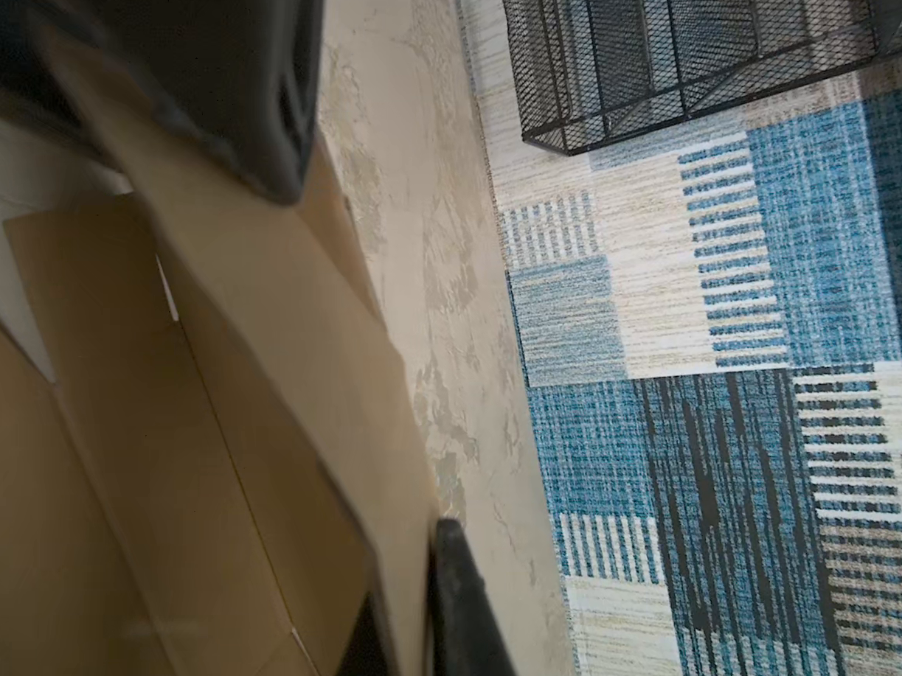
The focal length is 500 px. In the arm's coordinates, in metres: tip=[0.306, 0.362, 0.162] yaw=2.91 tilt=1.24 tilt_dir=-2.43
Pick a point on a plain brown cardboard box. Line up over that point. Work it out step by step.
Plain brown cardboard box: pixel (121, 541)
Where the gripper would land: (49, 532)
Gap right in the picture ≈ 0.024 m
Gap up in the picture ≈ -0.003 m
Picture right, in the arm's axes = (cos(yaw), sin(yaw)) = (cos(2.91), sin(2.91)) = (-0.973, 0.230)
Picture up, in the arm's axes = (-sin(yaw), cos(yaw)) = (-0.230, -0.973)
Move = gap right × picture right + gap up × picture up = 0.024 × (-0.973, 0.230) + (-0.003) × (-0.230, -0.973) = (-0.023, 0.008) m
Target = tip + move = (0.306, 0.362) + (-0.023, 0.008) = (0.283, 0.370) m
Length of the move = √((-0.023)² + 0.008²) = 0.024 m
Lined up already (within 0.02 m)? 0.024 ≥ 0.02, so no
